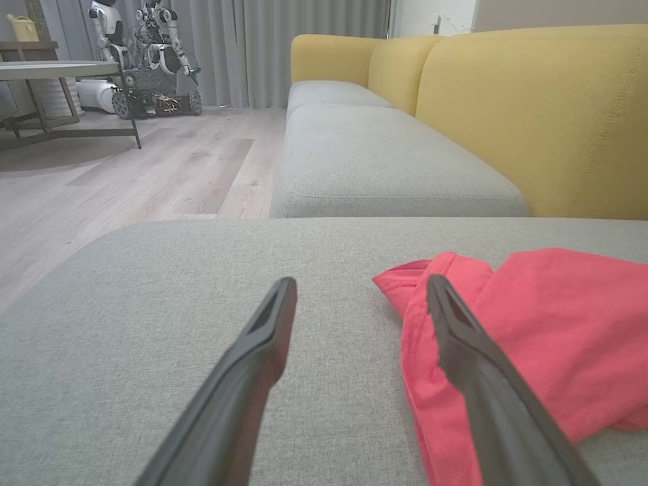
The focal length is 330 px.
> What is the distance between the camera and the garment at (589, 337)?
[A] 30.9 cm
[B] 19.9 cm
B
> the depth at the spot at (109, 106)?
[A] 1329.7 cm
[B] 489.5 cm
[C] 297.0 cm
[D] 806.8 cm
C
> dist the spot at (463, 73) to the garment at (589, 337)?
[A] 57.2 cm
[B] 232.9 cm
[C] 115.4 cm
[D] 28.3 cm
C
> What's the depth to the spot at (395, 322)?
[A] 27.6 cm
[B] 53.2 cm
A
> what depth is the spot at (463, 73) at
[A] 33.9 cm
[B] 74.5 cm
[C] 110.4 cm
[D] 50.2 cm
C
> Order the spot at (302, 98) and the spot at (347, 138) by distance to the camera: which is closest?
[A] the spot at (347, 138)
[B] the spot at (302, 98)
A
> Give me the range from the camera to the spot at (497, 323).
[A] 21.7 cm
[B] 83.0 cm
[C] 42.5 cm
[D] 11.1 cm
A
